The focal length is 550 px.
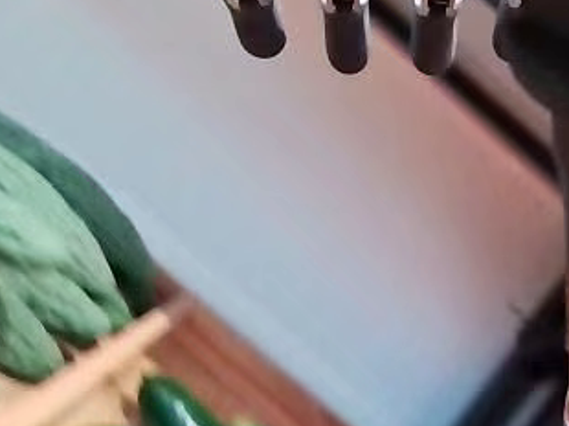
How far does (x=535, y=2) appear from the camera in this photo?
59 millimetres

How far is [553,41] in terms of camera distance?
0.197 feet

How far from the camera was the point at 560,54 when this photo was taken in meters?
0.06

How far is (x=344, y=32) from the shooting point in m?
0.19

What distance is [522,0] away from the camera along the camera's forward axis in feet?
0.20
